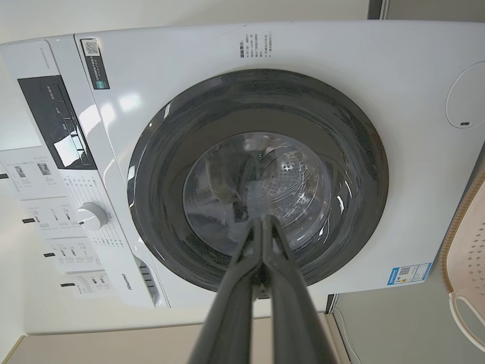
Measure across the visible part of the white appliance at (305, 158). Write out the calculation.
Actual size ≈ 86.7 cm
Endpoints: (61, 173), (480, 148)
Size in pixels = √((480 − 61)² + (173 − 148)²) = 420 px
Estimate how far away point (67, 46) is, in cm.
38.1
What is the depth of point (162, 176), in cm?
46.1
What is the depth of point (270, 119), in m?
0.431
